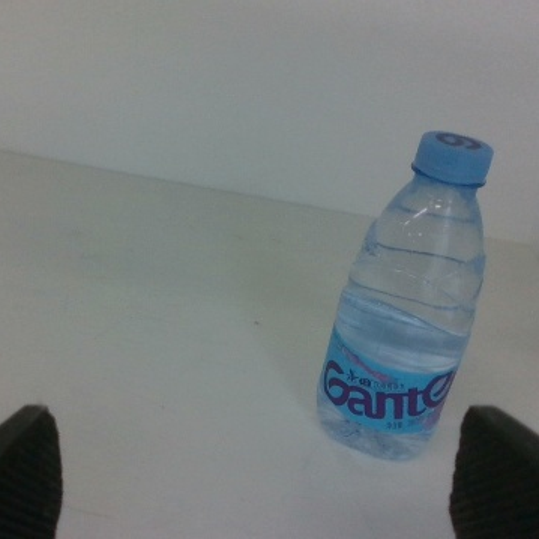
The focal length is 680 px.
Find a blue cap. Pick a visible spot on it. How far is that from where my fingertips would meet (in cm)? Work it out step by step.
Where the fingertips would meet: at (264, 448), depth: about 11.9 cm
Blue cap: at (455, 156), depth: about 28.8 cm
Ahead = object depth - fingertip depth = 28.8 - 11.9 = 16.9 cm
Right of the fingertips: about 9.0 cm
Down from the fingertips: about -7.8 cm
Straight-line distance = sqrt(ahead^2 + right^2 + down^2) = sqrt(16.9^2 + 9.0^2 + (-7.8)^2) = 20.7 cm
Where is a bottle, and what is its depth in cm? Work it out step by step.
Location: (412, 290)
Edges: (369, 453), (452, 134)
Apparent span = sqrt((452 - 369)^2 + (453 - 134)^2) = 330 px
Actual span: about 16.4 cm
Distance = focal length * actual span / apparent span = 680 * 16.4 / 330 = 33.8 cm
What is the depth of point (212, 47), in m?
0.595
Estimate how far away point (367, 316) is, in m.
0.325
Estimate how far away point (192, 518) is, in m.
0.306
